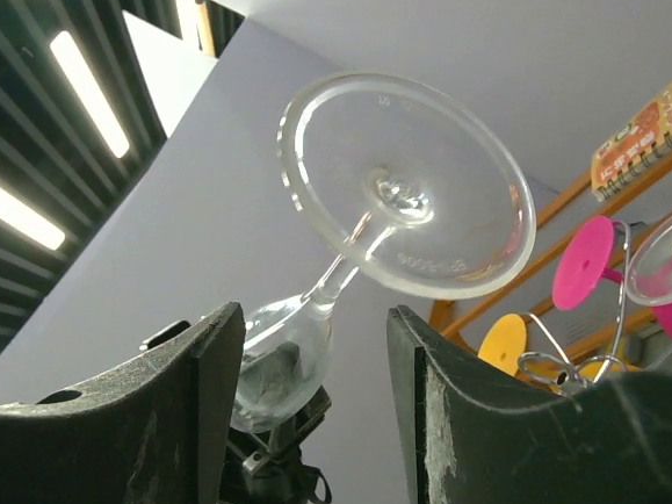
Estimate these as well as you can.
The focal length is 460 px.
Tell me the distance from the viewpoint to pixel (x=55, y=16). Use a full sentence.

Pixel (x=55, y=16) sits 81.5 inches from the camera.

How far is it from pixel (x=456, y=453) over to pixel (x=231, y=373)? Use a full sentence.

The real-world distance between pixel (x=456, y=453) and pixel (x=231, y=373) is approximately 3.2 inches.

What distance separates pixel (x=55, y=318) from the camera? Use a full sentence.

Relative to the camera, pixel (x=55, y=318) sits at a depth of 31.7 inches.

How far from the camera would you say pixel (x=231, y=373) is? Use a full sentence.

The image puts pixel (x=231, y=373) at a depth of 5.3 inches.

